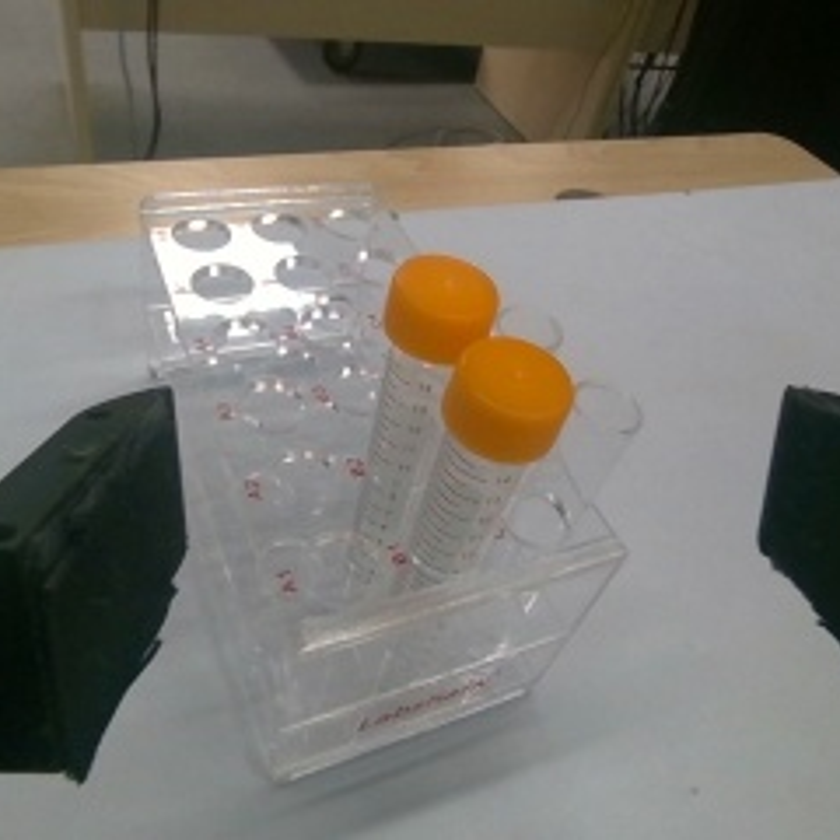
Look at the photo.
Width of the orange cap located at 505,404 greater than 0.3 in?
Yes

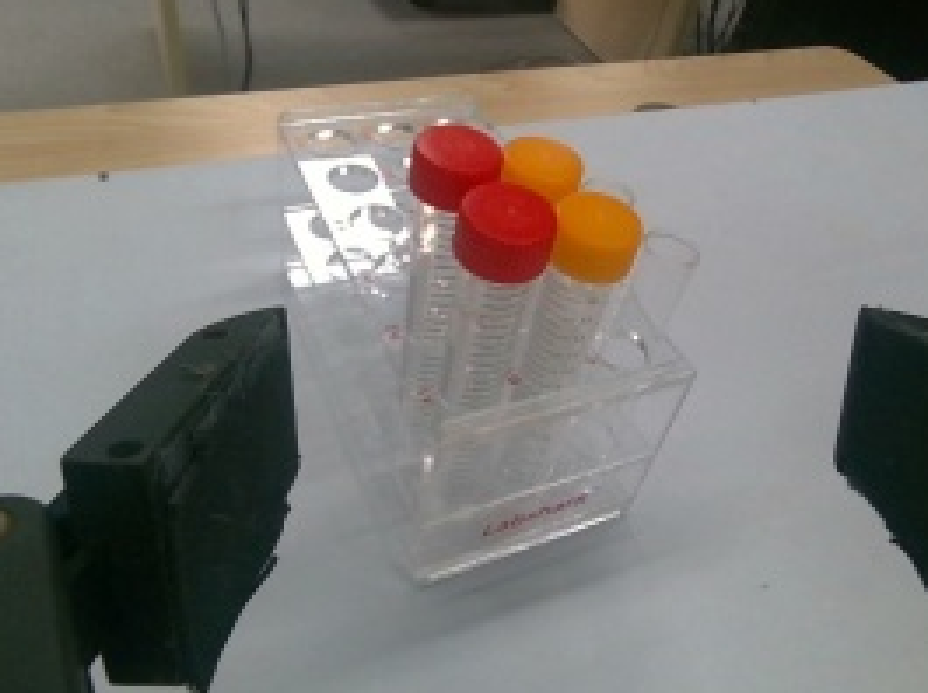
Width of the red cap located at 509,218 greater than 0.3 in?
Yes

